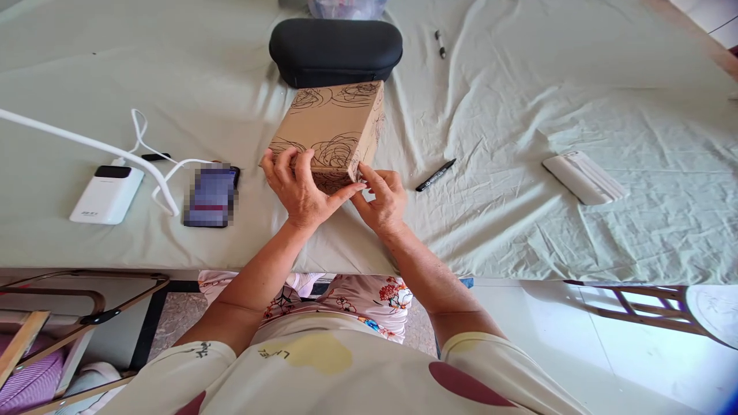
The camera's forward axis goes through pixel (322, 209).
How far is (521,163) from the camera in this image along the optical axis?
0.395m

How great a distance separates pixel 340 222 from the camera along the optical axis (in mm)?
347

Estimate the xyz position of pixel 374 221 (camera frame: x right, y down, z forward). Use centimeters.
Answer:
(7.9, 2.5, 27.6)

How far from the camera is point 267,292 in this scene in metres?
0.284

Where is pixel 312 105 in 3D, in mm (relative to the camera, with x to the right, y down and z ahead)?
(-17, -215, 288)

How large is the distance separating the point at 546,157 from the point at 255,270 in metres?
0.670

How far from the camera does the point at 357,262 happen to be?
331 mm

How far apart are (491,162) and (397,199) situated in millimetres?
319

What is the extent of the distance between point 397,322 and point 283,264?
1.006 ft

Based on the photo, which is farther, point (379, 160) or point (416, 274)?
point (379, 160)

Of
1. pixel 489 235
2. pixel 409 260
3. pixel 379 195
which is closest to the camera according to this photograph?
pixel 379 195

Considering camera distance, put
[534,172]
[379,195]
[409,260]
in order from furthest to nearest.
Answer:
[534,172]
[409,260]
[379,195]

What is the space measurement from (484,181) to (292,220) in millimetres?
412

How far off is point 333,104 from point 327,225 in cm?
26.1

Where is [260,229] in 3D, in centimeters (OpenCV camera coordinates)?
(-12.0, 5.3, 34.6)

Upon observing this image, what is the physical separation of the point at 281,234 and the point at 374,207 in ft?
0.511

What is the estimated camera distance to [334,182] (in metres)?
0.276

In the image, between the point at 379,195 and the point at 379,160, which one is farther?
the point at 379,160

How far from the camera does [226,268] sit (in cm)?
32.9

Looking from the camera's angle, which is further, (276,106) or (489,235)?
(276,106)

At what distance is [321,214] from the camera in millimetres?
269

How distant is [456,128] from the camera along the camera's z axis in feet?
1.384

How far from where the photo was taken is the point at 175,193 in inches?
13.67
